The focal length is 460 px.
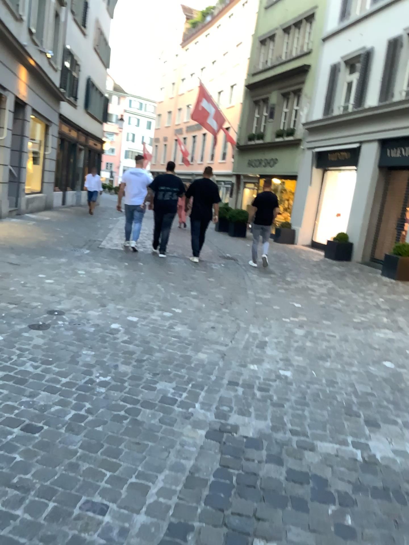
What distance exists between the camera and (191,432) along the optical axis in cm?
245

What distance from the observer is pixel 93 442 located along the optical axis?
2.21 meters

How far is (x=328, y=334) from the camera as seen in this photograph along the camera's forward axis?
469 centimetres

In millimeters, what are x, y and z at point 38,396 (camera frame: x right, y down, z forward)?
(-926, 725, 2559)

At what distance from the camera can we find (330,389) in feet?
10.7

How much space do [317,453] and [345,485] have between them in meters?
0.26

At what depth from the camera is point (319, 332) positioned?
15.5 feet

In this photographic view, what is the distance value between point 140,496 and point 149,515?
4.5 inches

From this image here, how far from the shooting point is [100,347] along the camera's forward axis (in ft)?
11.3

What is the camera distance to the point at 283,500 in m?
1.97

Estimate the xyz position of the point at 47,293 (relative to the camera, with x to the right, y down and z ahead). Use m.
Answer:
(-1.59, 0.28, 4.64)

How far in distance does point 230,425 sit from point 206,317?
2.25 meters

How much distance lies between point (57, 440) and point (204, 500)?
76cm

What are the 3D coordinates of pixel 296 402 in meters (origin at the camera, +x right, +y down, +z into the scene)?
(0.60, 0.89, 2.98)

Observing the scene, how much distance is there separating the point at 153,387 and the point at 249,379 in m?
0.74

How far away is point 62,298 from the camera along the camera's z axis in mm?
4582

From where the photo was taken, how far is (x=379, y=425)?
2773 millimetres

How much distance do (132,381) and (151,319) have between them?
1.44 meters
